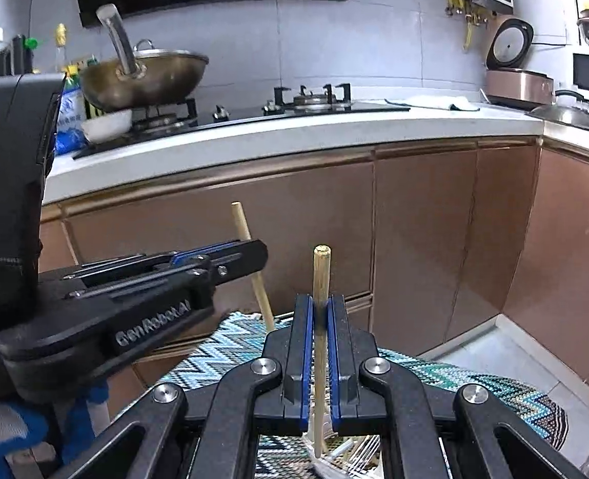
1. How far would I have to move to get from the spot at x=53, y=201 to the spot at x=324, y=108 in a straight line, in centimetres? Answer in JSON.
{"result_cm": 58.2}
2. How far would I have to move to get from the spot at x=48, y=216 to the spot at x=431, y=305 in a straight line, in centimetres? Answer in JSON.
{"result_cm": 90.5}
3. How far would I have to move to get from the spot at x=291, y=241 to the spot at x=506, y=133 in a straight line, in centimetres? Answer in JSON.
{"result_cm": 58.9}
